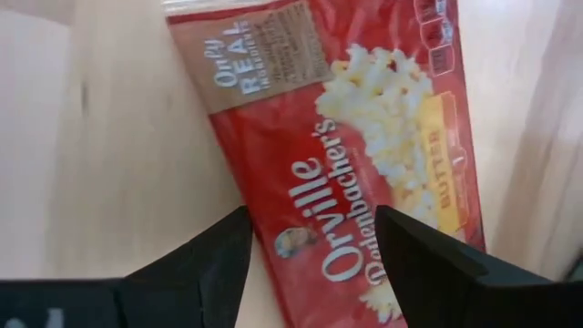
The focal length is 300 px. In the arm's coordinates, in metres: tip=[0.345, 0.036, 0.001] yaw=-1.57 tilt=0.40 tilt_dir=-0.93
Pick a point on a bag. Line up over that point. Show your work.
Bag: pixel (365, 137)
Going straight down, the gripper lands at: (316, 214)
Error right in the image ~ 0.019 m
Error up in the image ~ 0.029 m
Image right, in the arm's axes = (cos(yaw), sin(yaw)) = (cos(-1.57), sin(-1.57)) = (0.001, -1.000)
Image up, in the arm's axes = (-sin(yaw), cos(yaw)) = (1.000, 0.001)
Move = error right * image right + error up * image up = 0.019 * (0.001, -1.000) + 0.029 * (1.000, 0.001) = (0.029, -0.019) m
New position = tip + move = (0.345, 0.036) + (0.029, -0.019) = (0.374, 0.017) m
Distance to move = sqrt(0.029**2 + (-0.019)**2) = 0.035 m
Already lined up (within 0.02 m)? 0.035 >= 0.02, so no
